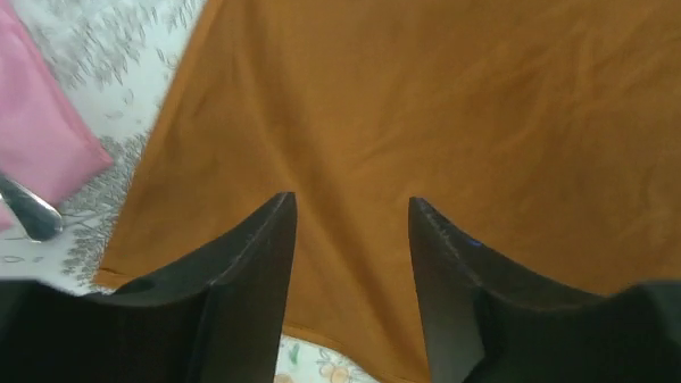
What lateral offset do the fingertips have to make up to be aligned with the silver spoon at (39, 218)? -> 15.9 centimeters left to line up with the silver spoon at (39, 218).
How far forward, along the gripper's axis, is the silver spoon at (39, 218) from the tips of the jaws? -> Approx. 3.4 centimeters.
